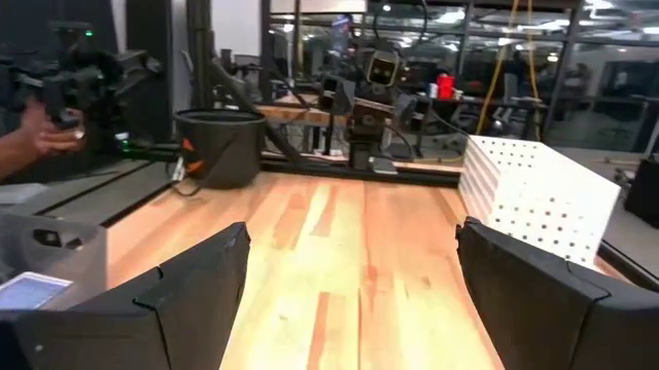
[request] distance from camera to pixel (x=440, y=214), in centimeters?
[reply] 60.6
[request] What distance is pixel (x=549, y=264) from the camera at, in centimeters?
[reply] 7.4
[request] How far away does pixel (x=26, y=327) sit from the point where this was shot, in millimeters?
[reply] 36
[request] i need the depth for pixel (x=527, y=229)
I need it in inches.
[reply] 18.2
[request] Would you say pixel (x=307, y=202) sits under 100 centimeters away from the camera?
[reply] yes
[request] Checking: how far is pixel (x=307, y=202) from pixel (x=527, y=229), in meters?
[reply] 0.352
